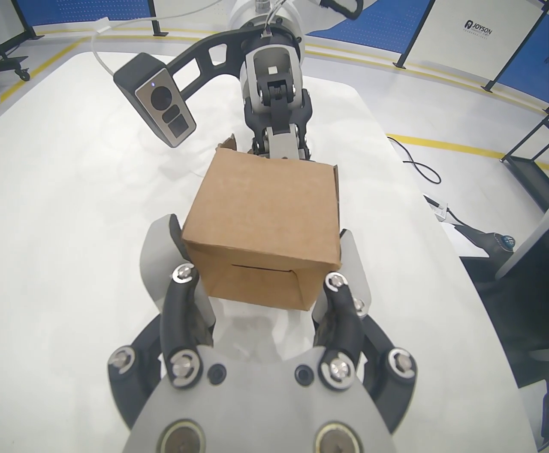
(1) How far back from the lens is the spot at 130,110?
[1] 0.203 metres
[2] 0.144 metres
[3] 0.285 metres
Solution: 3
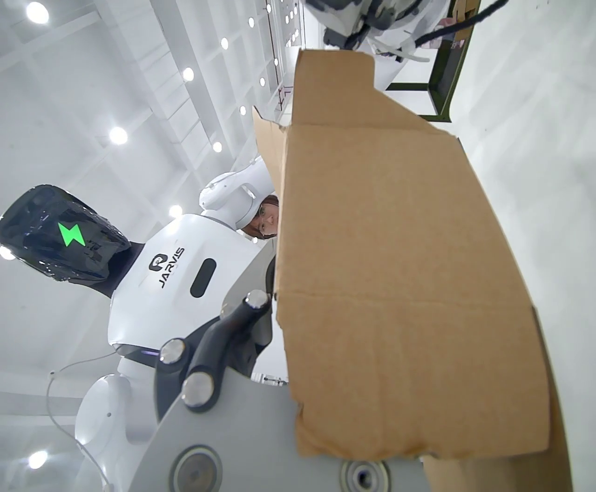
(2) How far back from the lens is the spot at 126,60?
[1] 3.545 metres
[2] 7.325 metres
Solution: 1
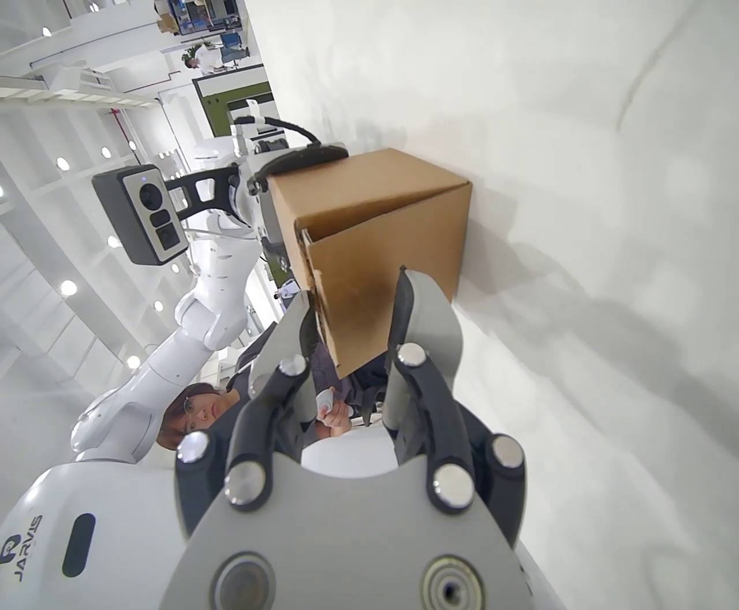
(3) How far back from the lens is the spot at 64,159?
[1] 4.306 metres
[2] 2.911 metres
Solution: 1
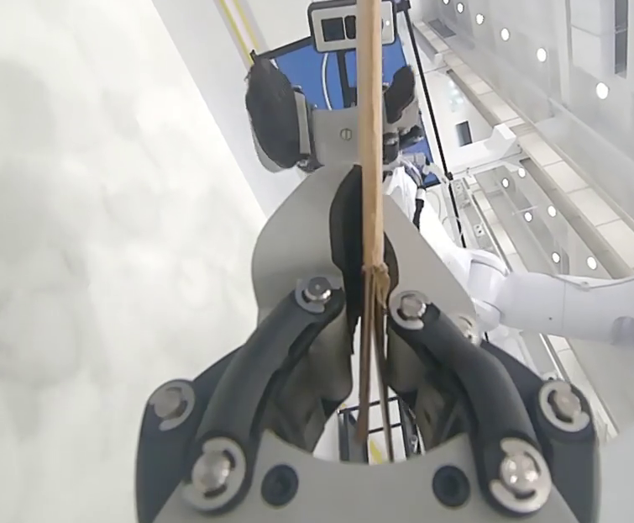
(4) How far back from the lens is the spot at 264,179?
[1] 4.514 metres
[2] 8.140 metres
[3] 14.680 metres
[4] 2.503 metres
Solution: 4
